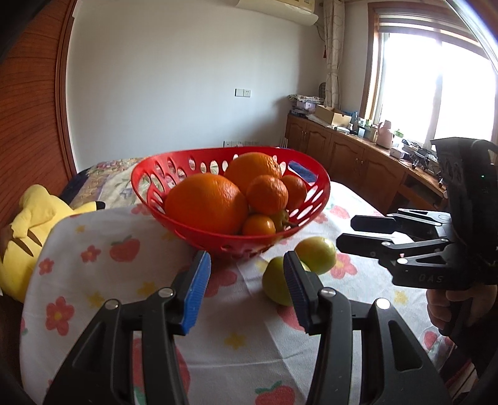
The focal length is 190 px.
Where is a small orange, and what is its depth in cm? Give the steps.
Position in the image: (267, 194)
Opposite edges: (247, 188), (287, 201)
Span in pixels = √((287 - 247)² + (201 - 188)²) = 42 px
True span ≈ 4.5 cm
Depth = focal length × true span / span in pixels = 190 × 4.5 / 42 = 20.4 cm
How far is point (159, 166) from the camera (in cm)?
25.2
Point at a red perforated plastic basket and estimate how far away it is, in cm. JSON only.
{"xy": [163, 170], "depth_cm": 25.8}
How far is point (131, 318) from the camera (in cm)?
6.0
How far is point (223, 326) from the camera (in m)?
0.160
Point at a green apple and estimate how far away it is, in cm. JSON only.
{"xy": [315, 250], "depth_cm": 20.2}
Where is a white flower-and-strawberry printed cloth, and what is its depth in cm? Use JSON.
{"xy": [246, 352], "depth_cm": 13.9}
